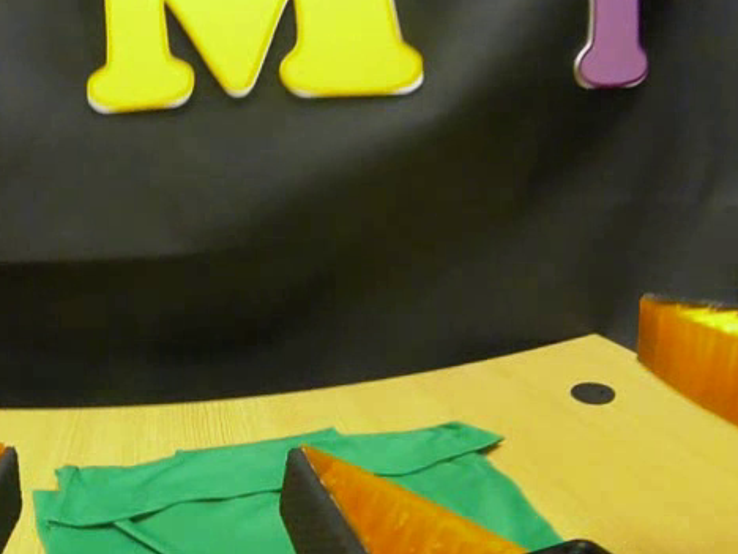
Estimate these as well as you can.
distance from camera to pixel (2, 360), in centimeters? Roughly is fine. About 42 centimeters.
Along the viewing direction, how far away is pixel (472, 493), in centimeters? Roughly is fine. That's 33 centimeters.
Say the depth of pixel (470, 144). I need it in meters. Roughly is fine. Somewhere near 0.55 meters.
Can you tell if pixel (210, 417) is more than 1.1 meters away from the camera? no
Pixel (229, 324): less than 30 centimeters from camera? no
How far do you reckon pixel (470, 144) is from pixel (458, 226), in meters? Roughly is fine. About 0.10 meters.
